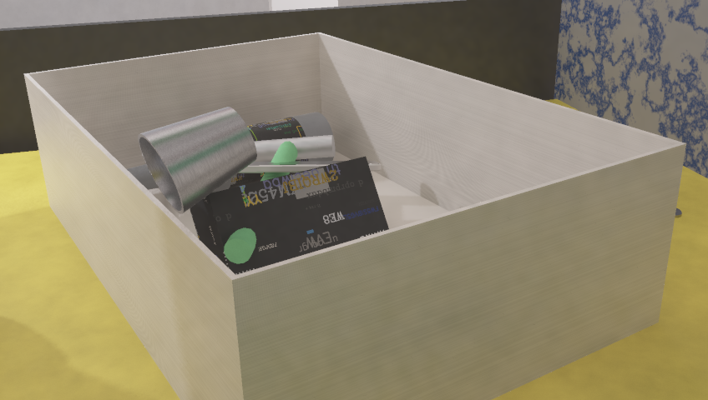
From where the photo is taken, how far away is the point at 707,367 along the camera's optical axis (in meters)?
0.63

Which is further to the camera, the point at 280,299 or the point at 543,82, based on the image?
the point at 543,82

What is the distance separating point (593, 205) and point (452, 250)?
0.449 feet

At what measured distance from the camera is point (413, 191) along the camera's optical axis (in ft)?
3.19

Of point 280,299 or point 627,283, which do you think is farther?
point 627,283

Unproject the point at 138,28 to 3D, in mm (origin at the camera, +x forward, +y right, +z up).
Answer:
(1180, -332, 264)

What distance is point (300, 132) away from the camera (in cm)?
100.4

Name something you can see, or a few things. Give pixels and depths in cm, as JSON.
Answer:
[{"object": "cup", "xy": [197, 155], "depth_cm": 64.4}]

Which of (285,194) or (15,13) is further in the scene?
(15,13)

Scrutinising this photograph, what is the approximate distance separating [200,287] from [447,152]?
469mm

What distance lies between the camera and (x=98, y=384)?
0.62 meters

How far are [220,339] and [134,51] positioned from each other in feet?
2.71

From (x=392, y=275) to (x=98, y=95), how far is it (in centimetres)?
59.7

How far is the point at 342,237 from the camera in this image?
736 mm

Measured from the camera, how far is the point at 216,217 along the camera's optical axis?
0.69 meters

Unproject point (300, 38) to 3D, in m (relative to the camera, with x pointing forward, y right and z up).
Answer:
(1.076, -0.074, 0.227)

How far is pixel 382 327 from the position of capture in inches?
19.93

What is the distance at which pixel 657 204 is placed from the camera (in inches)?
24.77
